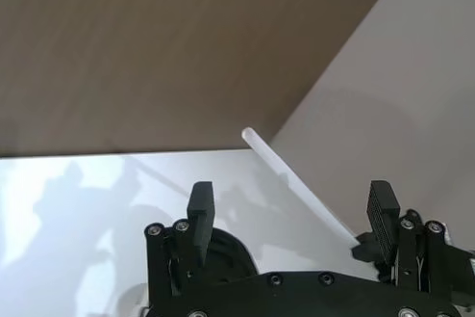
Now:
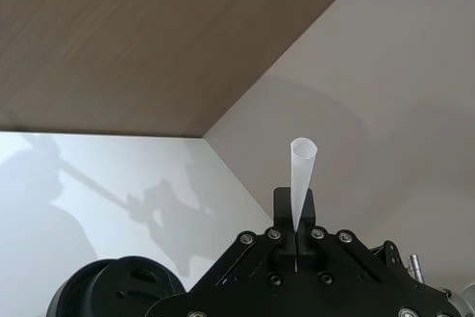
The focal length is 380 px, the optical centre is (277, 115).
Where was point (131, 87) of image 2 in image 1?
[198, 109]
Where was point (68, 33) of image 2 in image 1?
[146, 75]
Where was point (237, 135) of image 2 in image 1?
[298, 140]
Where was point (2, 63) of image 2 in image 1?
[105, 104]
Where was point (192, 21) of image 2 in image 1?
[239, 48]
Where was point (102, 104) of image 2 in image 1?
[178, 126]
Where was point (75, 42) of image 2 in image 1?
[152, 81]
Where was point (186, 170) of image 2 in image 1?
[254, 175]
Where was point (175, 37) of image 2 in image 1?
[227, 63]
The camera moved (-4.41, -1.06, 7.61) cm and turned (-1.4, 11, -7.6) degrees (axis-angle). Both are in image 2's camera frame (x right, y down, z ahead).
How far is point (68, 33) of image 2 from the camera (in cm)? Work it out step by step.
Same point in image 1: (146, 75)
Lens distortion: small
With the camera's turn undone = (146, 75) rotated by (1.4, -11, 7.6) degrees = (65, 38)
Shift in y = 38 - 33 = 5 px, too small to triangulate
Depth by eye ~ 34.9 cm
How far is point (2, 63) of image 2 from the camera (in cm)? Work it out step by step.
Same point in image 1: (105, 104)
Lens distortion: small
With the camera's turn undone = (105, 104) rotated by (1.4, -11, 7.6) degrees = (11, 62)
Shift in x = 11 - 2 = 9 px, too small to triangulate
Depth by eye ~ 32.2 cm
